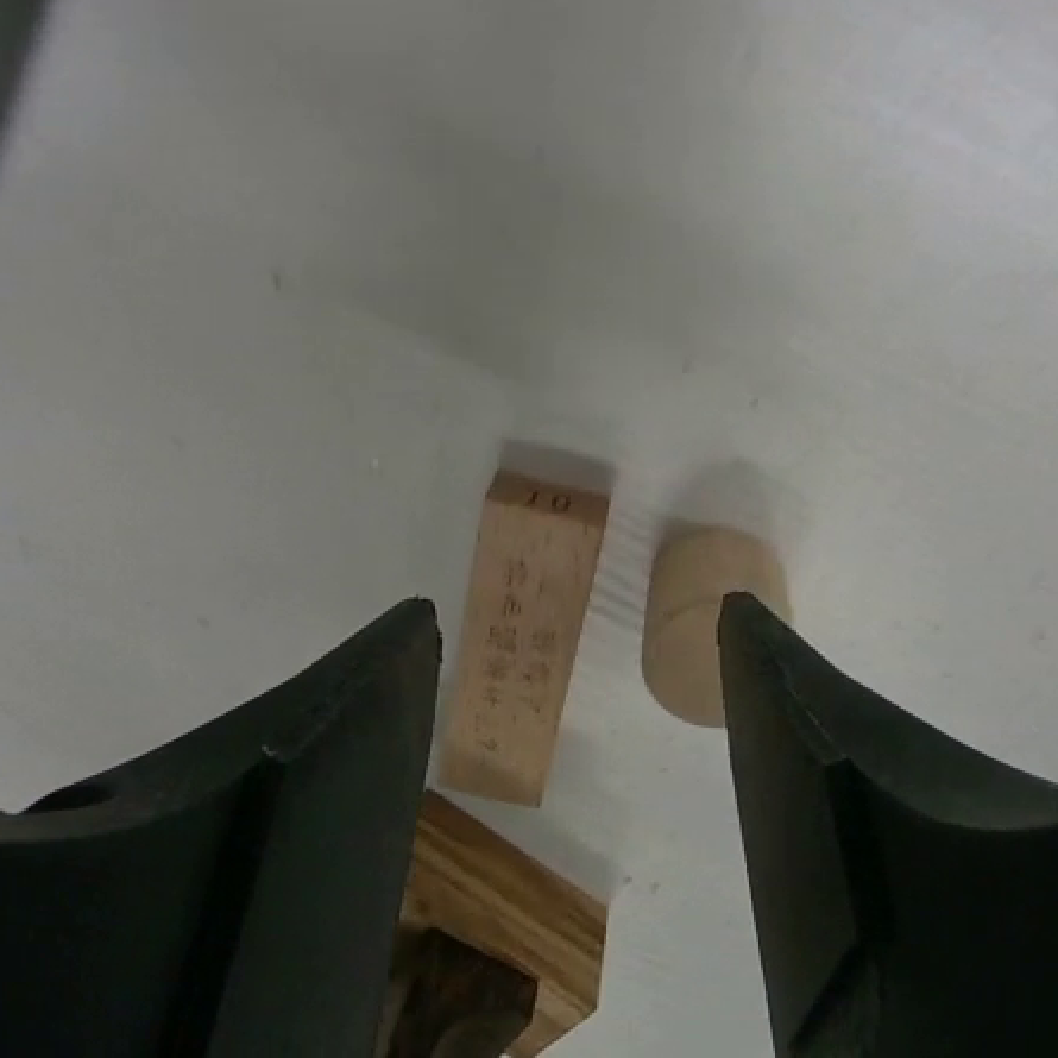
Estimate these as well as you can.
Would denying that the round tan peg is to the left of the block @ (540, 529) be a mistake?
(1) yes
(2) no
2
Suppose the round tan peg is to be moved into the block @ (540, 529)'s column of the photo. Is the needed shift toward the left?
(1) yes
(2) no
1
